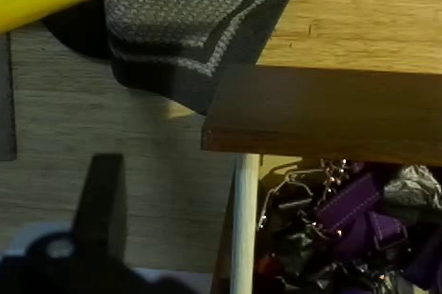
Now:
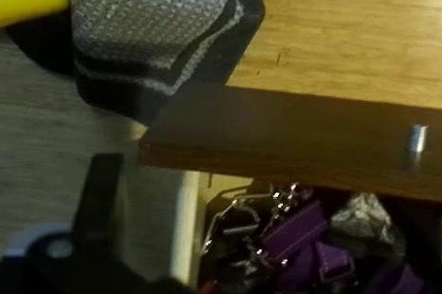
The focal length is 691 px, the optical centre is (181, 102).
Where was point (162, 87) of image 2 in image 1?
[196, 65]
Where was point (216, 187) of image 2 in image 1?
[268, 165]
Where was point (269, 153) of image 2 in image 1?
[316, 132]
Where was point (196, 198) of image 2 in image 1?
[255, 175]
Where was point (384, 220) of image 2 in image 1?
[435, 189]
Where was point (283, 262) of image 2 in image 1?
[338, 233]
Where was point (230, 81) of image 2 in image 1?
[262, 56]
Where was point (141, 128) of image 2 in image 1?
[178, 107]
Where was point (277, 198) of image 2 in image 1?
[328, 172]
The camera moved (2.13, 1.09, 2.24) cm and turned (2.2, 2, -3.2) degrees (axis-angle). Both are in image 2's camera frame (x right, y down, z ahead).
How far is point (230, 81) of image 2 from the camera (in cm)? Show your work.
Match in image 1: (262, 56)
Lens distortion: small
Without the rotation = (262, 56) rotated by (-2.2, -2, 3.2) degrees = (239, 87)
Shift in x = 239 - 230 = 9 px, too small to triangulate
Depth by eye ≈ 143.9 cm
